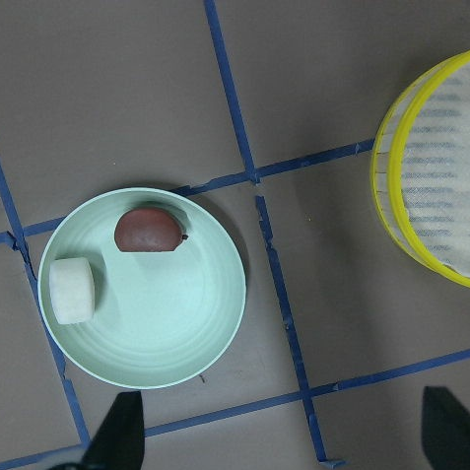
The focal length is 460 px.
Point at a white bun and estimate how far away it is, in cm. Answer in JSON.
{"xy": [73, 290], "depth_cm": 42.9}
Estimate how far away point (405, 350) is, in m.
0.483
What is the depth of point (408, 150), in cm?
42.4
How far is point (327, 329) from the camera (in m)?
0.478
